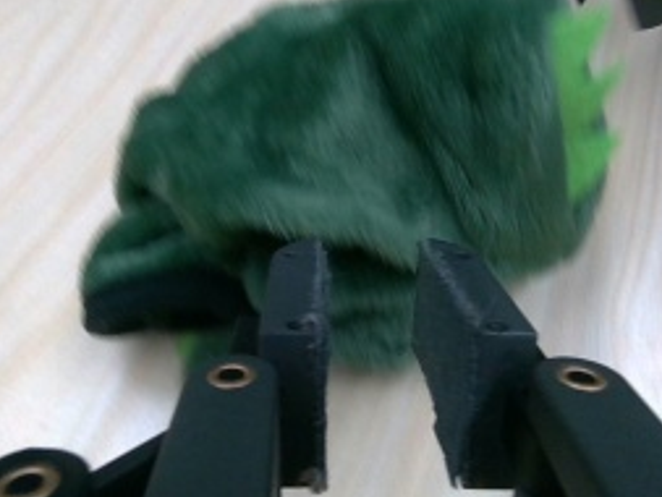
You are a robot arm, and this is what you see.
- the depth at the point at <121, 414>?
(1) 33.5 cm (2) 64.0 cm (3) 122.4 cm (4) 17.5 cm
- 4
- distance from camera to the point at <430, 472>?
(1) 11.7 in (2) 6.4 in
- 2
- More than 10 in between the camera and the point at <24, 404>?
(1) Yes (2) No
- 2
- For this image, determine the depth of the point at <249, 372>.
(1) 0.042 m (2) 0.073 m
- 2
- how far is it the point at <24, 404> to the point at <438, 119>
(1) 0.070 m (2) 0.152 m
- 2
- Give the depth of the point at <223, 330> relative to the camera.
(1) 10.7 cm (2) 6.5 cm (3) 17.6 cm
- 3
